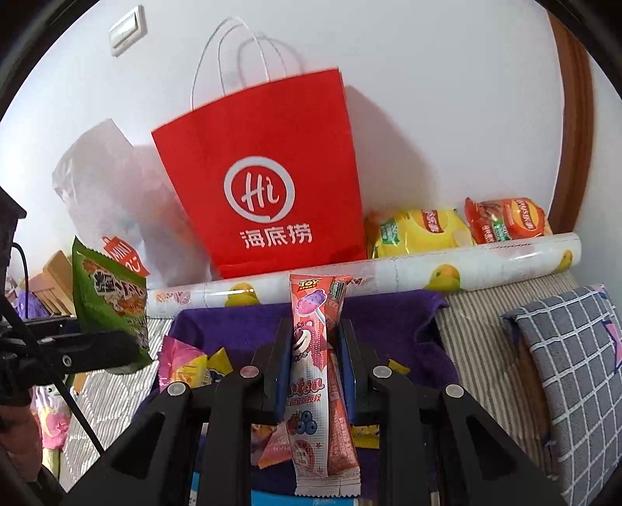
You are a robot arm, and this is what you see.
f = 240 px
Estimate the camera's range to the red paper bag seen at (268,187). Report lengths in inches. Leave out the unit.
10.0
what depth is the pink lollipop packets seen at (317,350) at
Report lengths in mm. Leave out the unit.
98
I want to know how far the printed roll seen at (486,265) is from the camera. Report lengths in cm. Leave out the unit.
24.5
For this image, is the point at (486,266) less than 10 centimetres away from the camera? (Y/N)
N
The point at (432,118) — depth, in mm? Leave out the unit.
285
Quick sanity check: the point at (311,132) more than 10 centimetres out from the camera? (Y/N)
Y
